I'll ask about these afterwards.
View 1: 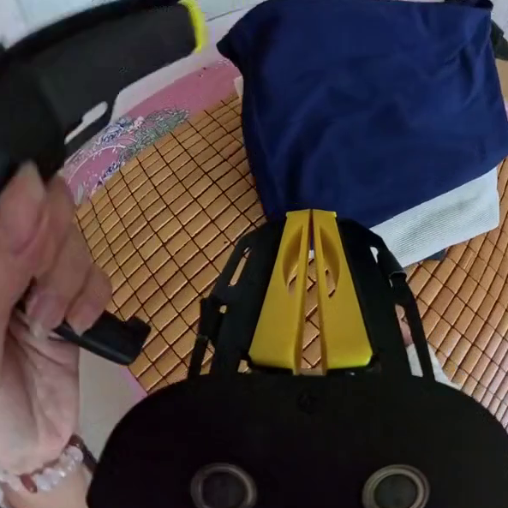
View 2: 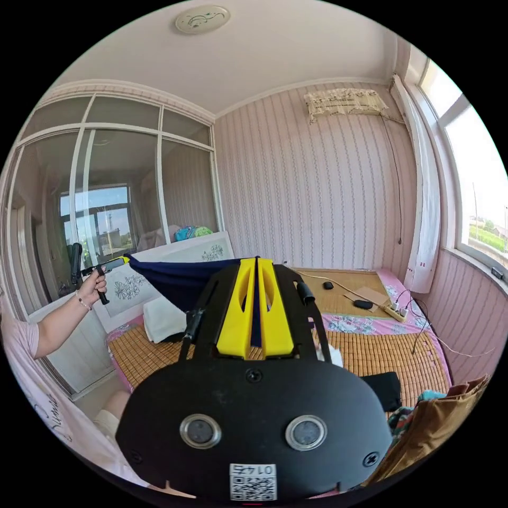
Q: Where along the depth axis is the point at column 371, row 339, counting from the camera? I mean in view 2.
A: roughly 24.9 in
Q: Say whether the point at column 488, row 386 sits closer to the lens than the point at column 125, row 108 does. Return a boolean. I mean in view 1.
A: true
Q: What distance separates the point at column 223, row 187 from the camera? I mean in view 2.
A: roughly 80.8 in
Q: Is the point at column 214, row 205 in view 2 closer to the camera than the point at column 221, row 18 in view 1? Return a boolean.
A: false
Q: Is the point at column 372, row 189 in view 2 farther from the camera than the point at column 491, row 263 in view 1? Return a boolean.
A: true
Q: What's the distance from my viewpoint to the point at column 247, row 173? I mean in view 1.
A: roughly 9.8 in
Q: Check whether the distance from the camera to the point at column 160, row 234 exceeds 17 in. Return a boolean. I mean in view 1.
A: false
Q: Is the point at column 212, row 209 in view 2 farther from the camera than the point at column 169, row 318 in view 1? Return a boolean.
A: true
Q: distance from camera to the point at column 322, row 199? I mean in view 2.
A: roughly 60.4 in
